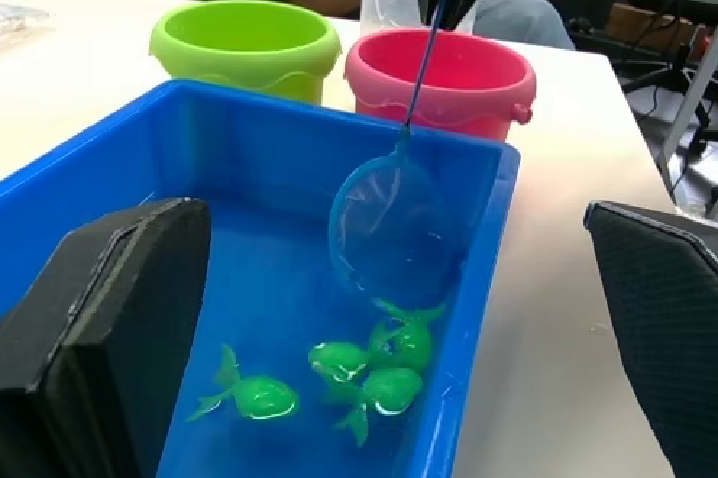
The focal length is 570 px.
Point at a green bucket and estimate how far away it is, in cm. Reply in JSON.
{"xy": [284, 51], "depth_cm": 32.1}
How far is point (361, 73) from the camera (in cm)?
31.1
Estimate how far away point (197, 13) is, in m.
0.385
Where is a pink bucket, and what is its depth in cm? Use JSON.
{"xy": [453, 106], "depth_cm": 28.7}
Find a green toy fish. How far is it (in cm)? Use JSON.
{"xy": [403, 345], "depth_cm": 23.3}
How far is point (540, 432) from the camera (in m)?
0.227
